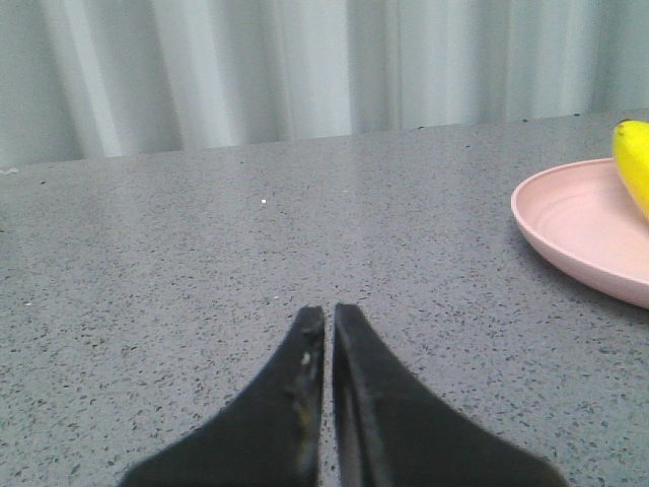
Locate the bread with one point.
No bread visible
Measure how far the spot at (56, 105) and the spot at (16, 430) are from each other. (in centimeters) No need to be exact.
53 centimeters
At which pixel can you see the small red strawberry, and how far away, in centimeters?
Not in view
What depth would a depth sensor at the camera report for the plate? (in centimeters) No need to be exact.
35 centimeters
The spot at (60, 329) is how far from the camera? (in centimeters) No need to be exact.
29 centimeters
